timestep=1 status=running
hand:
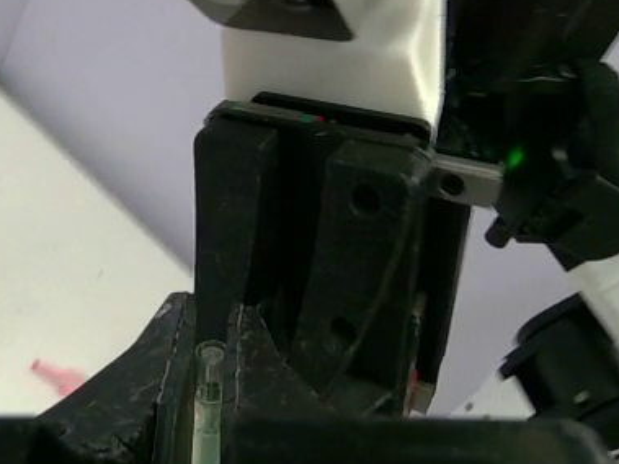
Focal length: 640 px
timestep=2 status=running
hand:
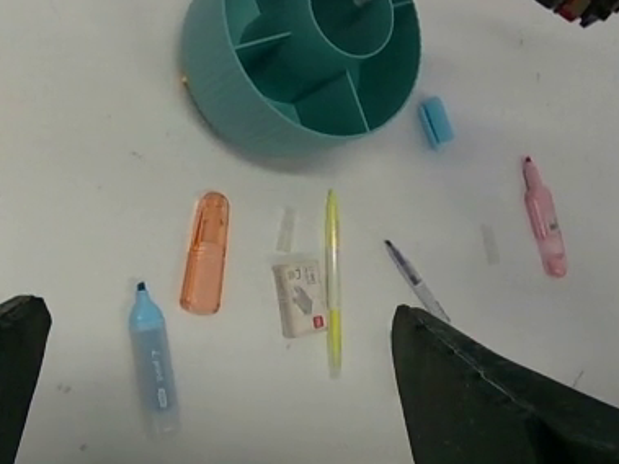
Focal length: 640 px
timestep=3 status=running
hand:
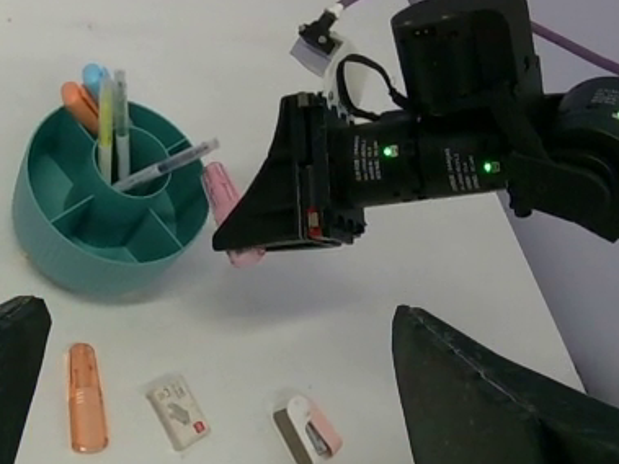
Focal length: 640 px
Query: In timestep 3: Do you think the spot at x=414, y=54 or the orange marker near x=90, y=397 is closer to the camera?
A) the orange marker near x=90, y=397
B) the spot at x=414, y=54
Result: B)
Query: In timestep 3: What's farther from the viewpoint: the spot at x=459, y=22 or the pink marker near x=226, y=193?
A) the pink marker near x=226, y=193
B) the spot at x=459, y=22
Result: A)
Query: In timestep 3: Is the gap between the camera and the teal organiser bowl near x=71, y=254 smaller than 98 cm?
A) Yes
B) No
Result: A)
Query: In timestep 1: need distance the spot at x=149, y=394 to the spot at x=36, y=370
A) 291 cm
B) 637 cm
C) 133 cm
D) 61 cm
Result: D)
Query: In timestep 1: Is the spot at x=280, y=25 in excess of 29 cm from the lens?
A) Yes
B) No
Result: B)
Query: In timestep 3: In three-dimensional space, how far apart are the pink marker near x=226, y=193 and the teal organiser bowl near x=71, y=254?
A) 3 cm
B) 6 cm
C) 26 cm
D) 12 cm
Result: D)
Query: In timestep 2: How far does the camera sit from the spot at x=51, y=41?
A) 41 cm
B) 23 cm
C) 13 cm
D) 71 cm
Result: A)
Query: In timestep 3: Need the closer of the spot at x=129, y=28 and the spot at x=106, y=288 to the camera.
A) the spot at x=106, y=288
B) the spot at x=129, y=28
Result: A)
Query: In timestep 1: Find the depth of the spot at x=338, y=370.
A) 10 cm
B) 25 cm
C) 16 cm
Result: C)
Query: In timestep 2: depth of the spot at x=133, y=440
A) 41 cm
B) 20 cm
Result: A)
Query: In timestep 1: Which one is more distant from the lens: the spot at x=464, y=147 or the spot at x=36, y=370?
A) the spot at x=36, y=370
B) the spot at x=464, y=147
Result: A)
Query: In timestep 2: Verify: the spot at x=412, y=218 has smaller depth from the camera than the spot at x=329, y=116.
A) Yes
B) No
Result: B)
